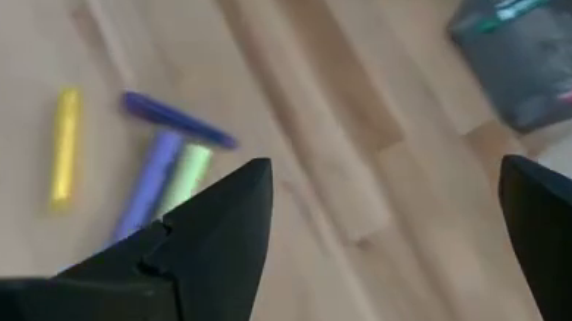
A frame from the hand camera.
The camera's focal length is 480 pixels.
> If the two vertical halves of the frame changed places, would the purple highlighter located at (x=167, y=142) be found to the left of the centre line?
No.
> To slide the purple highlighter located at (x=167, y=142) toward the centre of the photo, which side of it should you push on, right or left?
Left.
